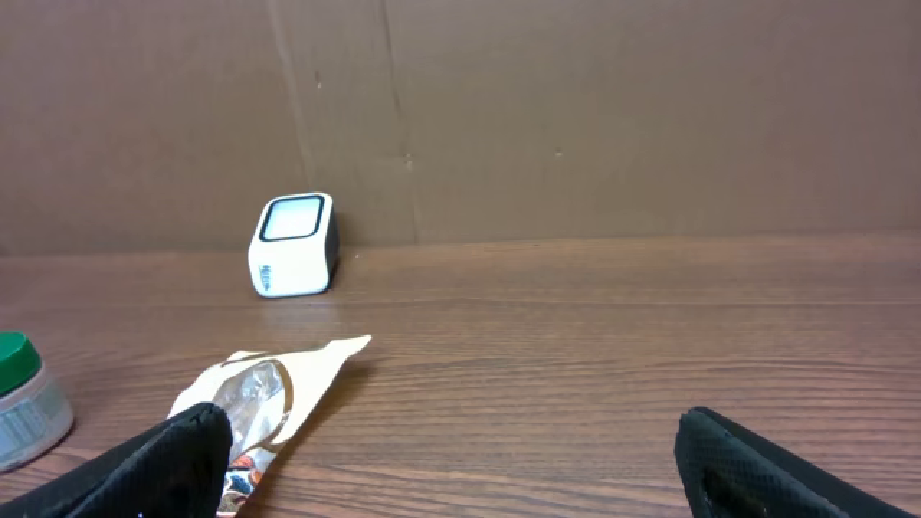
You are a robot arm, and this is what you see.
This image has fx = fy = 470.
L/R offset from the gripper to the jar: left: 31.1 cm
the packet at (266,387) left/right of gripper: left
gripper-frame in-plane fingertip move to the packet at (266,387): left: 13.9 cm, down: 15.5 cm
